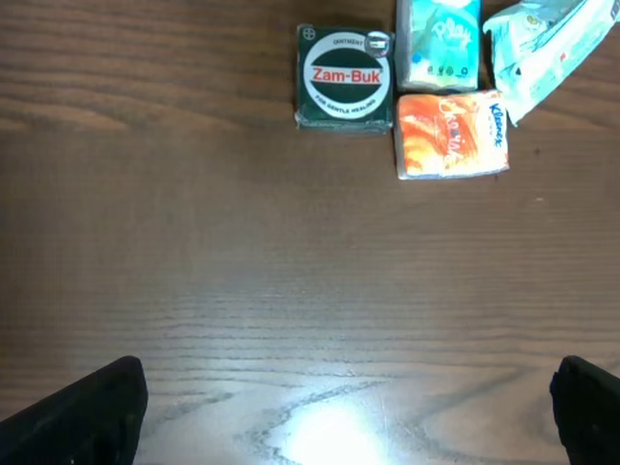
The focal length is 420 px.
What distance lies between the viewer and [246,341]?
0.295 m

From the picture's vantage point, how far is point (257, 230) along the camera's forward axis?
0.962 ft

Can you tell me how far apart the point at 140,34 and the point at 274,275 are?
0.184 meters

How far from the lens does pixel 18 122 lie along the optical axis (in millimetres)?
286

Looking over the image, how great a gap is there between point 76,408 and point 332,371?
237 millimetres

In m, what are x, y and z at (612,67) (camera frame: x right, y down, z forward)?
(0.232, -0.127, 0.300)

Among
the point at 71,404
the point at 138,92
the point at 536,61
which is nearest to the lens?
the point at 71,404

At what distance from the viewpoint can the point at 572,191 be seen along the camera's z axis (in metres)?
0.301

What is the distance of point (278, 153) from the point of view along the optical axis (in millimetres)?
292

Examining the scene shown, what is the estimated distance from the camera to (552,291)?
0.991 feet

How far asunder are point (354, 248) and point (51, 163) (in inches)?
8.19

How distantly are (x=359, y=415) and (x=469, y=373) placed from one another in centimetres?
8.7

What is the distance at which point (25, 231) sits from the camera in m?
0.288

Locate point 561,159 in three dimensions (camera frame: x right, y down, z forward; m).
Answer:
(0.190, -0.055, 0.300)

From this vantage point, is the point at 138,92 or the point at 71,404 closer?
the point at 71,404

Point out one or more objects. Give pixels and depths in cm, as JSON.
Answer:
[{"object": "Zam-Buk tin", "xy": [344, 80], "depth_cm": 26.9}]

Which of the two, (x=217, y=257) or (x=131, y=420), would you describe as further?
(x=217, y=257)

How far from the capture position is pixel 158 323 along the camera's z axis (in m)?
0.293
